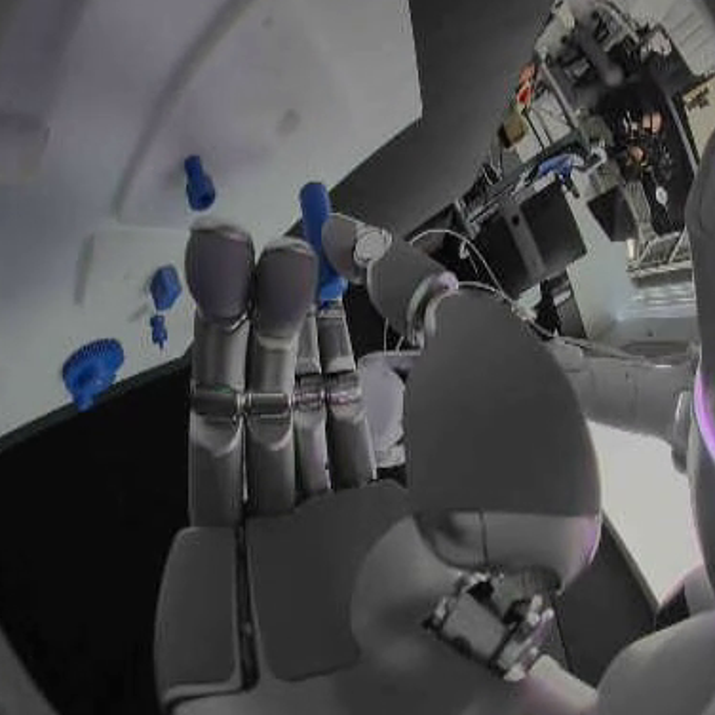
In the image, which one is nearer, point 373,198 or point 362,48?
point 362,48

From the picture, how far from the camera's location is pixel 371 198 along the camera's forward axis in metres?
0.288

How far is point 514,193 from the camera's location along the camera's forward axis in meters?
0.883

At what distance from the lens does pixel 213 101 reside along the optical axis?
75 millimetres

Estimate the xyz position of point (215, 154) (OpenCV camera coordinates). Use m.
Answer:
(-0.072, -0.078, 0.100)

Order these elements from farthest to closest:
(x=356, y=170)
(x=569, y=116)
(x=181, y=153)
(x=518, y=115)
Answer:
1. (x=518, y=115)
2. (x=569, y=116)
3. (x=356, y=170)
4. (x=181, y=153)

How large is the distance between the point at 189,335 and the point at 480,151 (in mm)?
473

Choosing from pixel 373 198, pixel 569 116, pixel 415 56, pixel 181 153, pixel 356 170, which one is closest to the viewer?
pixel 181 153

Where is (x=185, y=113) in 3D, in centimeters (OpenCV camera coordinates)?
(-7.2, -7.7, 7.1)

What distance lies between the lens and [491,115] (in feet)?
0.732

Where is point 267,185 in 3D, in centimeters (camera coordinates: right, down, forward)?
(-6.2, -9.1, 15.0)

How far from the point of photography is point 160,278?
0.460ft

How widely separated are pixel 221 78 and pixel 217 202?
0.072 meters

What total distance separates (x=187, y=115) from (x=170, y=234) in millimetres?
73

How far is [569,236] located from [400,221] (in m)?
0.893

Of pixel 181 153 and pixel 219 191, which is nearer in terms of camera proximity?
pixel 181 153

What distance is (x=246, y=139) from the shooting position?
0.104 metres

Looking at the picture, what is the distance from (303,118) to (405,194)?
0.851 ft

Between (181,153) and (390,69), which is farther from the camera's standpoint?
(390,69)

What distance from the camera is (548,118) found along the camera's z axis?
1712mm

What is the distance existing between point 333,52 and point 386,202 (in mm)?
251

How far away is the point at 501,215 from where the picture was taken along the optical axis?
36.58 inches

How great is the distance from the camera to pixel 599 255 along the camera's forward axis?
2.018m
